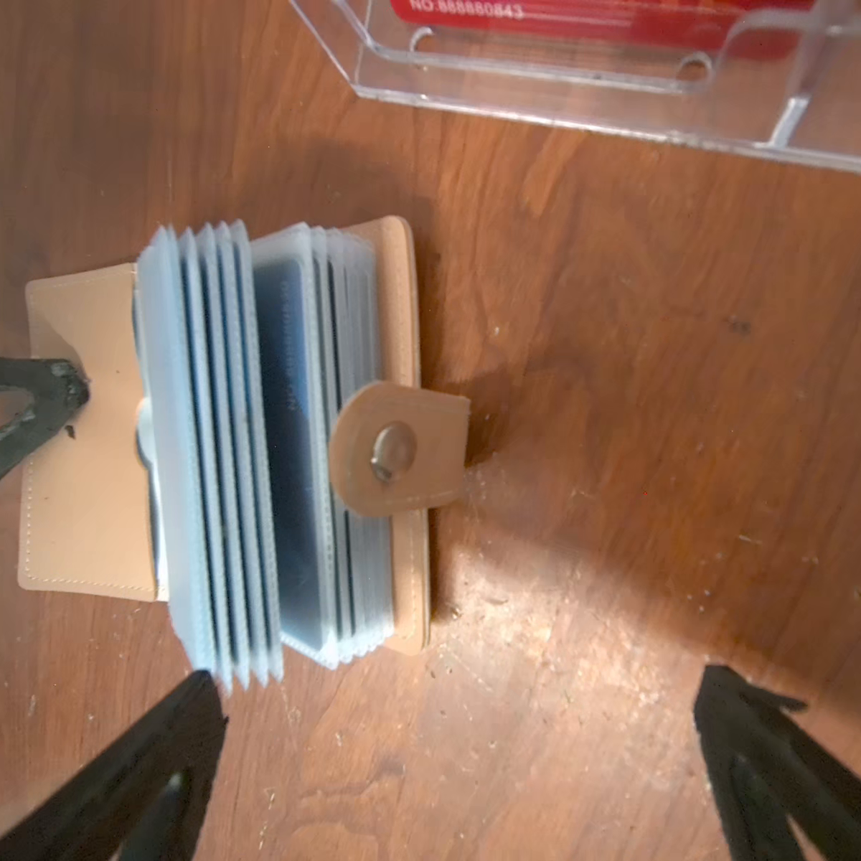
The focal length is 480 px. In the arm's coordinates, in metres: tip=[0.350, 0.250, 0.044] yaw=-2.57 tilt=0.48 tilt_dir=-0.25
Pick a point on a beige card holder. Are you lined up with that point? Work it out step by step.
Beige card holder: pixel (87, 512)
Where the gripper would land: (508, 619)
Gap right in the image ≈ -0.160 m
Gap up in the image ≈ 0.009 m
Image right, in the arm's axes = (cos(yaw), sin(yaw)) = (cos(-2.57), sin(-2.57)) = (-0.841, -0.541)
Image up, in the arm's axes = (-sin(yaw), cos(yaw)) = (0.541, -0.841)
Move = gap right * image right + gap up * image up = -0.160 * (-0.841, -0.541) + 0.009 * (0.541, -0.841) = (0.139, 0.079) m
Target = tip + move = (0.350, 0.250) + (0.139, 0.079) = (0.489, 0.329) m
Distance to move = sqrt(0.139^2 + 0.079^2) = 0.160 m
Lined up (within 0.02 m)? 0.160 >= 0.02, so no
